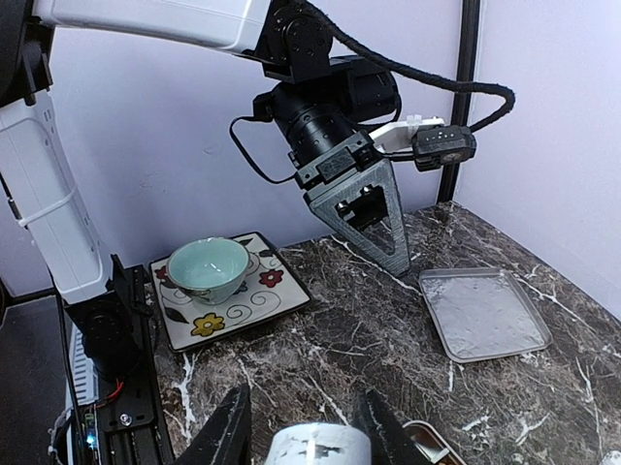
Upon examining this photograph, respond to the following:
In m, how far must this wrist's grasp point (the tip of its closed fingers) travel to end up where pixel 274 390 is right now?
0.298

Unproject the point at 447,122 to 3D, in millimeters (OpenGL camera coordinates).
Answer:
(343, 259, -700)

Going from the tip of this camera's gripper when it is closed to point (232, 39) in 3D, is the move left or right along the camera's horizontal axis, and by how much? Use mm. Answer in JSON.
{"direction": "left", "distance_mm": 53}

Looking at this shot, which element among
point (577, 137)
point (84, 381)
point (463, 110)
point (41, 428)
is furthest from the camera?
point (463, 110)

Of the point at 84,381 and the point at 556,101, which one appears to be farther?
the point at 556,101

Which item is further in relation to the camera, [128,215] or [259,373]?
[128,215]

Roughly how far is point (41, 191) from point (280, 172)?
1.378ft

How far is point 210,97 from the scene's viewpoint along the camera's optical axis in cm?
47.2

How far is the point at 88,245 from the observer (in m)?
0.261

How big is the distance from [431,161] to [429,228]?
17.52 inches

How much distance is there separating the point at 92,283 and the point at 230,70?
36.9 cm

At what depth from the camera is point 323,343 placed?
1.376 ft

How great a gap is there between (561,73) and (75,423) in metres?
0.931

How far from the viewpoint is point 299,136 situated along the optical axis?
27.1 cm

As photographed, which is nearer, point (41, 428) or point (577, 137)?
point (41, 428)

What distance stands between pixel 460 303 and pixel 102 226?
1.952 ft

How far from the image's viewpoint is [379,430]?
0.070 m

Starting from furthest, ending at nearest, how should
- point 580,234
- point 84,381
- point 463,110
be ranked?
point 463,110 > point 580,234 > point 84,381

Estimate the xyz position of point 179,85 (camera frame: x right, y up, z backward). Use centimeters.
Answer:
(-18.4, 22.1, -44.3)

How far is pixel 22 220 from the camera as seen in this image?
0.214m

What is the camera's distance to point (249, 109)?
510 millimetres

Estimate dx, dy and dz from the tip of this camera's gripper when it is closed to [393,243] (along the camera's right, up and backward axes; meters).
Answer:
(0.066, 0.044, -0.141)

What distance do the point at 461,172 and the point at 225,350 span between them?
0.673m

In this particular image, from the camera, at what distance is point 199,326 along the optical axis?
1.401 ft

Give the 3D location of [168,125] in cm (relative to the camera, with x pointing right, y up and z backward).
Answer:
(-20.5, 16.6, -46.6)

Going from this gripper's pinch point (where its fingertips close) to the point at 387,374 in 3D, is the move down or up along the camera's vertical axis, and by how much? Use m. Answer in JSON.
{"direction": "down", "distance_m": 0.122}

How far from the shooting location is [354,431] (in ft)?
0.237
